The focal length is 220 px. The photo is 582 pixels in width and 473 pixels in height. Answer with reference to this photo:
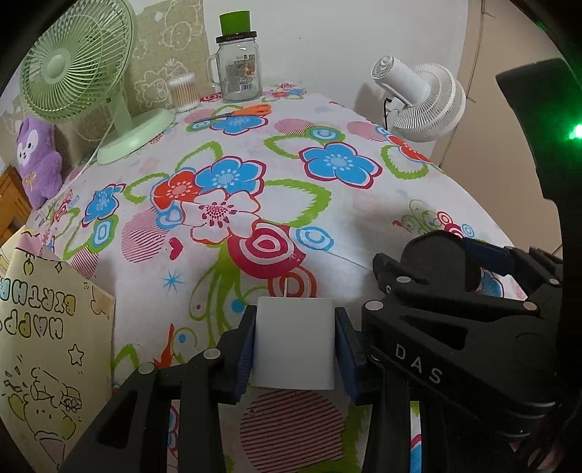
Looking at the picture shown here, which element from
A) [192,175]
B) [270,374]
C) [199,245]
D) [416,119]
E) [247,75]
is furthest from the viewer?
[416,119]

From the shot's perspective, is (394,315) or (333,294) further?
(333,294)

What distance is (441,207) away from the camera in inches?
6.96

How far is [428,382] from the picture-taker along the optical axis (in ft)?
0.160

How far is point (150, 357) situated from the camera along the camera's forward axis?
0.363 feet

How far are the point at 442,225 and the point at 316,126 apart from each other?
197mm

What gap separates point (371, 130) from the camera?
0.845 feet

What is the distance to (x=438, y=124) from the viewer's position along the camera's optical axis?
1.367 feet

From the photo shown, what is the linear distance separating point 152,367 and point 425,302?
0.108 metres

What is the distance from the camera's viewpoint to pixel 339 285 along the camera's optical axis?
138mm

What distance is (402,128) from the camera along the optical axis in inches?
20.18

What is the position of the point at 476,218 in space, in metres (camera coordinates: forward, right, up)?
(0.172, 0.189, 0.038)

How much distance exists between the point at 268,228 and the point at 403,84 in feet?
1.881

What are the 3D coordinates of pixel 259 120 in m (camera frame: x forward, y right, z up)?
(0.274, -0.048, 0.191)

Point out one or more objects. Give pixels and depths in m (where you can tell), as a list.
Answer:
- purple plush toy [36, 160]
- white clip fan [422, 102]: 0.434 m
- flower-print tablecloth [255, 175]: 0.199 m
- yellowish paper bag [47, 346]
- white plug-in charger [293, 344]: 0.097 m

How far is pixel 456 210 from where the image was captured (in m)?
0.175

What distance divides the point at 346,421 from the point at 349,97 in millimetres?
770

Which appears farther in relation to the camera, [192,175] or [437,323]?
[192,175]
